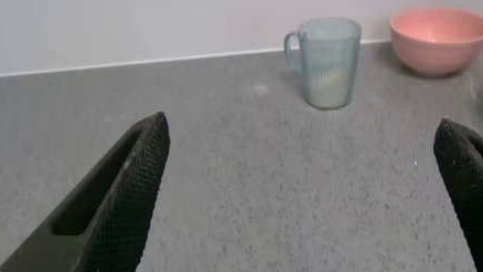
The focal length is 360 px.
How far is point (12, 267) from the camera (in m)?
0.067
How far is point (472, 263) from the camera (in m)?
0.314
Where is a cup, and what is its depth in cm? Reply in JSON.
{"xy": [324, 62], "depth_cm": 46.8}
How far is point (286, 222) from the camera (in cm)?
36.6
